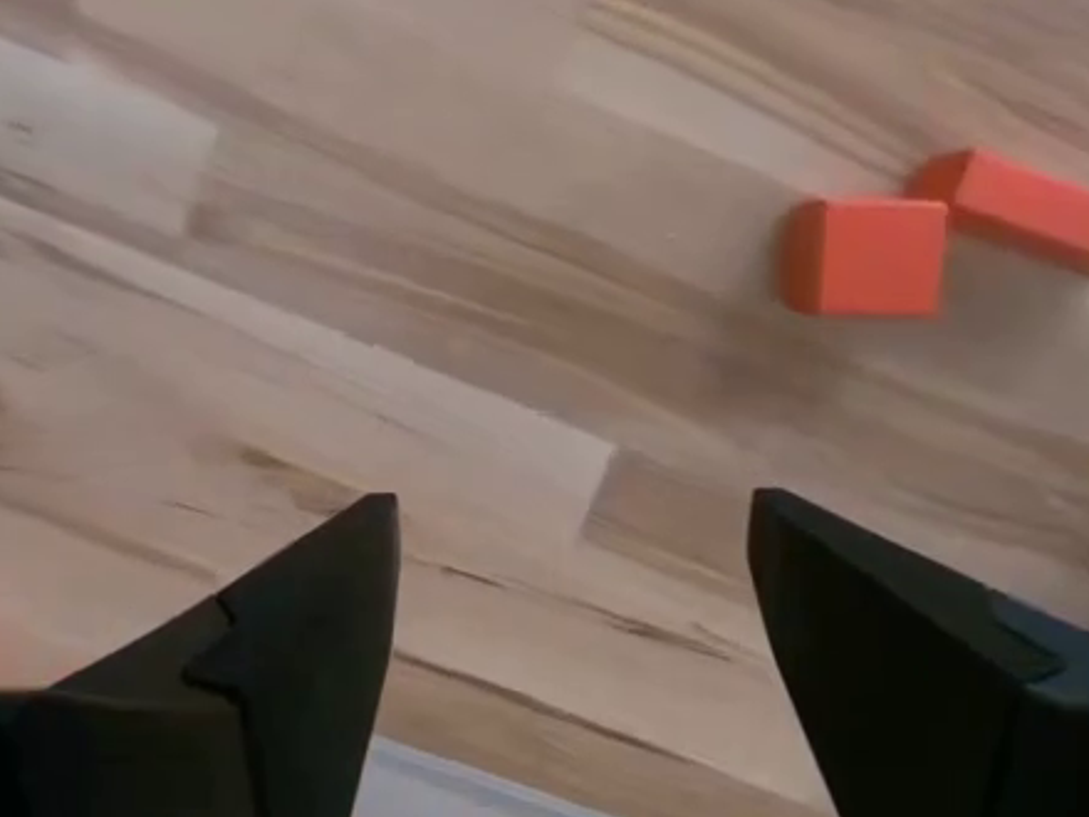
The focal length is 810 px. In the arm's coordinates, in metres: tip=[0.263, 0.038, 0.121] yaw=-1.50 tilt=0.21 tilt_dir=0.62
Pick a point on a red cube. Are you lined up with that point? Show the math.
Red cube: pixel (865, 256)
Going straight down, the gripper lands at: (594, 367)
Error right in the picture ≈ 0.068 m
Error up in the picture ≈ 0.034 m
Picture right, in the arm's axes = (cos(yaw), sin(yaw)) = (cos(-1.50), sin(-1.50)) = (0.071, -0.997)
Picture up, in the arm's axes = (-sin(yaw), cos(yaw)) = (0.997, 0.071)
Move = error right · picture right + error up · picture up = 0.068 · (0.071, -0.997) + 0.034 · (0.997, 0.071) = (0.039, -0.065) m
Target = tip + move = (0.263, 0.038) + (0.039, -0.065) = (0.302, -0.027) m
Length of the move = √(0.039² + (-0.065)²) = 0.076 m
Lined up (within 0.02 m)? 0.076 ≥ 0.02, so no
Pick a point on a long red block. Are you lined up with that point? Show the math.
Long red block: pixel (1060, 214)
Going straight down, the gripper lands at: (594, 367)
Error right in the picture ≈ 0.115 m
Error up in the picture ≈ 0.045 m
Picture right, in the arm's axes = (cos(yaw), sin(yaw)) = (cos(-1.50), sin(-1.50)) = (0.071, -0.997)
Picture up, in the arm's axes = (-sin(yaw), cos(yaw)) = (0.997, 0.071)
Move = error right · picture right + error up · picture up = 0.115 · (0.071, -0.997) + 0.045 · (0.997, 0.071) = (0.053, -0.111) m
Target = tip + move = (0.263, 0.038) + (0.053, -0.111) = (0.316, -0.073) m
Length of the move = √(0.053² + (-0.111)²) = 0.123 m
Lined up (within 0.02 m)? 0.123 ≥ 0.02, so no
